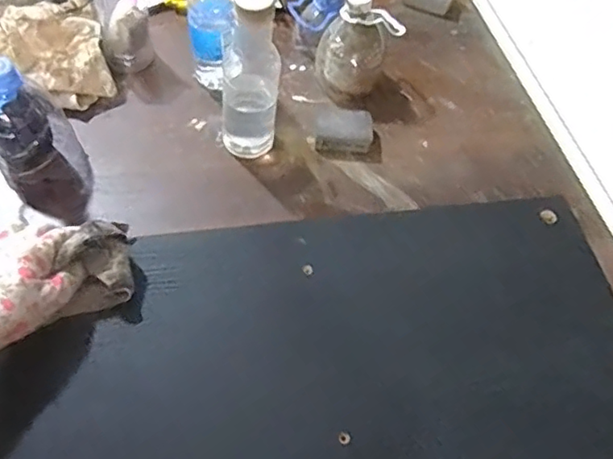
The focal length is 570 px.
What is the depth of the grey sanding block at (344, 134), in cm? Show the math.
Edges: (314, 132), (374, 132)
Physical size ≈ 7.7 cm
Size in pixels = 374 − 314 = 60 px
Depth = focal length × physical size ÷ size in pixels = 570 × 7.7 ÷ 60 = 73.2 cm
